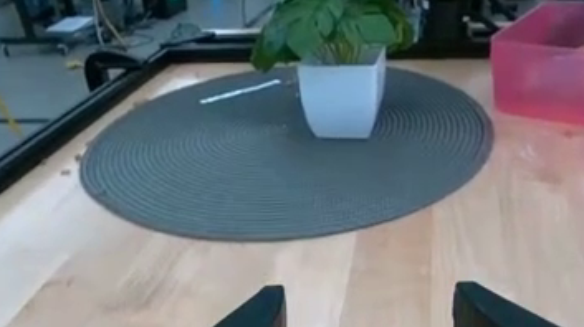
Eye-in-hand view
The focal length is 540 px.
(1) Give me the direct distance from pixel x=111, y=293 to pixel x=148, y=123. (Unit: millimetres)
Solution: 265
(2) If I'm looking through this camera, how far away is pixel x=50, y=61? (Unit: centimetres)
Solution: 351.0
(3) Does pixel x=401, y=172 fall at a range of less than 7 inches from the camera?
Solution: no
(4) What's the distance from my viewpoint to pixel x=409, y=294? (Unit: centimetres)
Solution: 29.5
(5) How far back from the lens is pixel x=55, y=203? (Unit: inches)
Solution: 17.0
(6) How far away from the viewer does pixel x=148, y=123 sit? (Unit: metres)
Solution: 0.559
